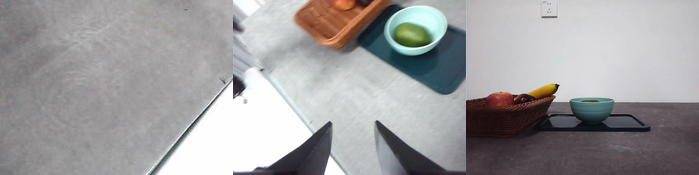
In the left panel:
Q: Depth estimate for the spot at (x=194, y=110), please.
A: About 0.428 metres from the camera.
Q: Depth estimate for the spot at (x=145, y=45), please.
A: About 0.438 metres from the camera.
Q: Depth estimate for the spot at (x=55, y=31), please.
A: About 0.392 metres from the camera.
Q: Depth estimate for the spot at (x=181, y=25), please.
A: About 0.478 metres from the camera.
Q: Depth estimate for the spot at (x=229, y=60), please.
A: About 0.492 metres from the camera.
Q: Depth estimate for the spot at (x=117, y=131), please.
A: About 0.373 metres from the camera.
